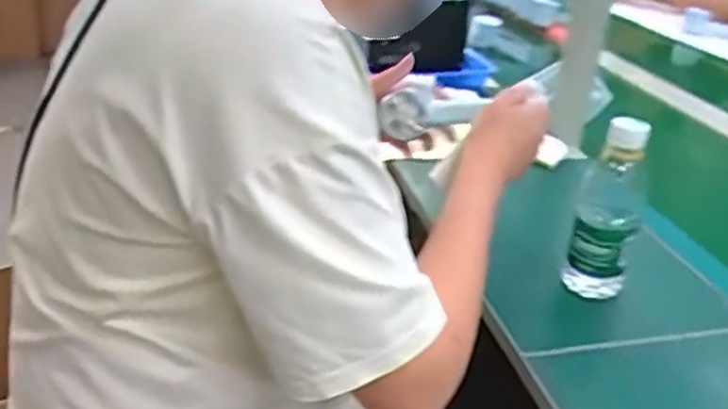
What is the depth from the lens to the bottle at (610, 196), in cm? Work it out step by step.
Opposite edges: (627, 115), (590, 299)
Actual size parallel to the image plane ≈ 18.4 cm
Size in the image = √((627 - 590)² + (299 - 115)²) = 188 px
Focal length ≈ 720 px
Depth = focal length × actual size / size in the image = 720 × 18.4 / 188 = 70.5 cm
